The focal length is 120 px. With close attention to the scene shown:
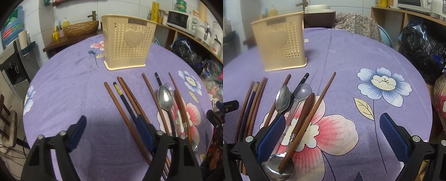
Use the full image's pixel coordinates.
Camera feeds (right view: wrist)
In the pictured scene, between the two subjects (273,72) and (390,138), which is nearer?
(390,138)

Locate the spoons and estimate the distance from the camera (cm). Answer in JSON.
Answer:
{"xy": [283, 99], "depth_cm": 19.8}

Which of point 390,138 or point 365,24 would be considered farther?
point 365,24

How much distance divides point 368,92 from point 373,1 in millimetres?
1324

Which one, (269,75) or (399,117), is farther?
(269,75)

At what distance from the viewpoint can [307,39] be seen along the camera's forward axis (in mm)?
522

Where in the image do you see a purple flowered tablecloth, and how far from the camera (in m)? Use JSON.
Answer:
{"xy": [370, 53], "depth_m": 0.389}

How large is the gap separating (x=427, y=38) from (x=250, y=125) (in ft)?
2.754

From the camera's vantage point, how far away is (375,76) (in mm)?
289

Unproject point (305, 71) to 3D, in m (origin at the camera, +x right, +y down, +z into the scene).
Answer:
(-0.081, -0.052, 0.308)

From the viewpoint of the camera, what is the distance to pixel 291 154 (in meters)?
0.140

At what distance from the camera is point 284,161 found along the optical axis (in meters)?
0.126

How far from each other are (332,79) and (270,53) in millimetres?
187

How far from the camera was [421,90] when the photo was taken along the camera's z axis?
24.1 centimetres

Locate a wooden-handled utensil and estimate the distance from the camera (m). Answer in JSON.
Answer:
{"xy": [303, 110], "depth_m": 0.197}

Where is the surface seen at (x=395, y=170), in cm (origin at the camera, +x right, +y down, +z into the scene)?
(8.6, 11.5, 12.0)

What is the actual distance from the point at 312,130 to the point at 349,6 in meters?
1.328

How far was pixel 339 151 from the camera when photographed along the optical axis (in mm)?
151

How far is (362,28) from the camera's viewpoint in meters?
0.791

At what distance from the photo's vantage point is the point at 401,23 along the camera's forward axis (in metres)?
0.848
